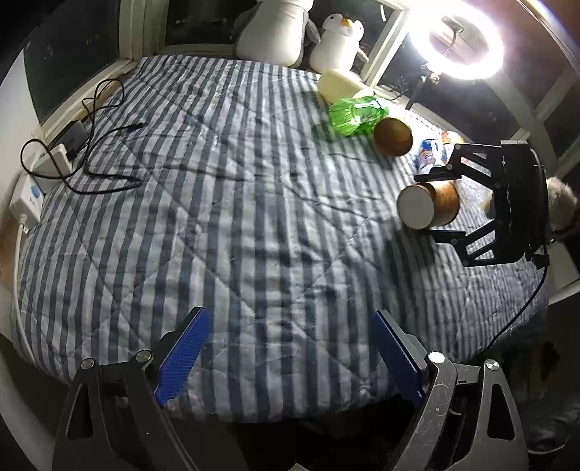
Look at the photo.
Prompt: Which one's further back, the spot at (446, 99) or the blue-labelled bottle? Use a full sentence. (Use can't see it if it's out of view.)
Response: Between the spot at (446, 99) and the blue-labelled bottle, the greater distance from the camera belongs to the spot at (446, 99).

Prompt: Where in the image do you see any cup, and how far from the camera (in inches)? (Use can't see it if it's out of view.)
Response: (429, 209), 9 in

Prompt: Point to the green bottle, then give the depth in inches. (Use can't see it if it's out of view.)
Response: (357, 114), 12 in

Prompt: Say the depth of the striped quilt near (225, 202). Round it. Use a full sentence. (Use can't see it if it's out of view.)
Response: The distance from the camera to the striped quilt near (225, 202) comes out to 9 in.

